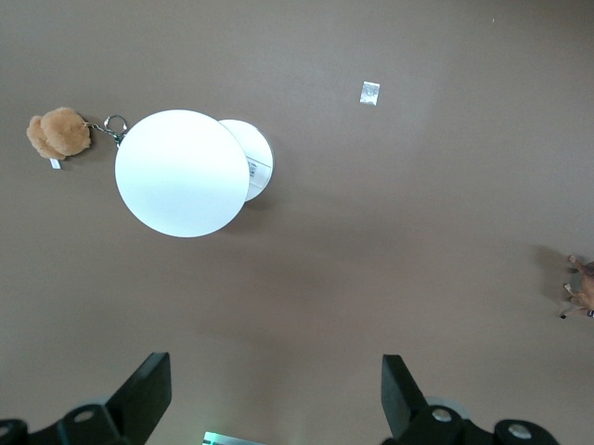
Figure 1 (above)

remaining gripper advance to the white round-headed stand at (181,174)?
16.7 centimeters
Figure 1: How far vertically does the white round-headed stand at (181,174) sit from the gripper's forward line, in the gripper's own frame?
9.5 centimeters up
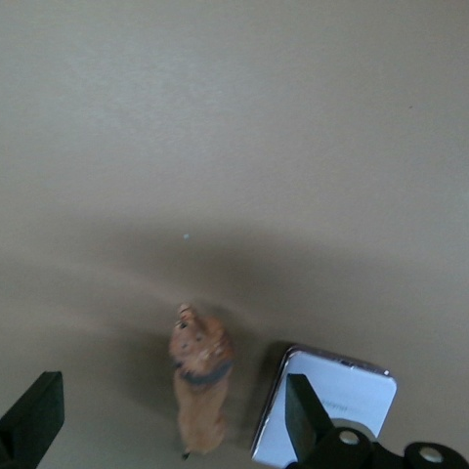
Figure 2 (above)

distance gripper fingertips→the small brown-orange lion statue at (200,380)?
2.1 centimeters
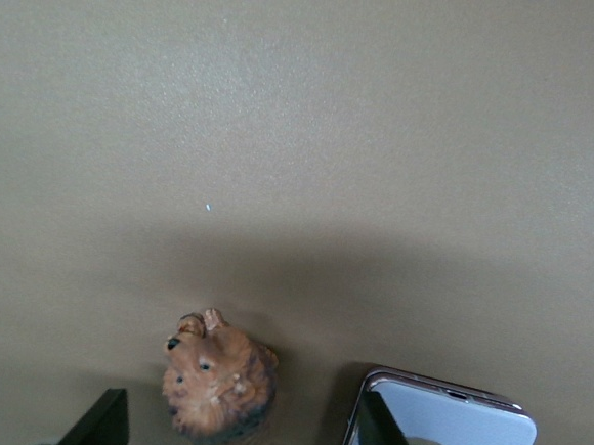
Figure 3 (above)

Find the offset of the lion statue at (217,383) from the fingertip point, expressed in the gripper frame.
0.3 centimeters left, 3.2 centimeters up, 5.7 centimeters back
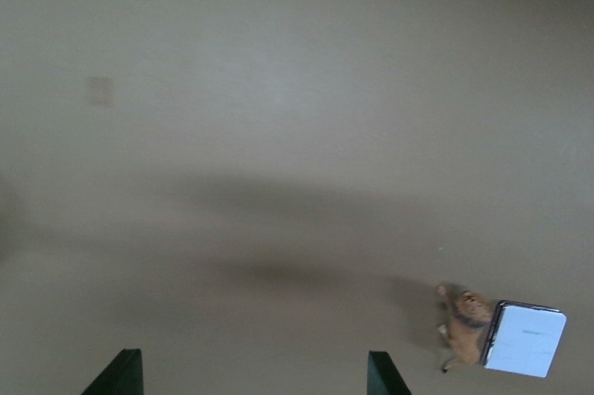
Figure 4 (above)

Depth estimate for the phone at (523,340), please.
44.3 centimeters
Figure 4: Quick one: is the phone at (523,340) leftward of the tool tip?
No
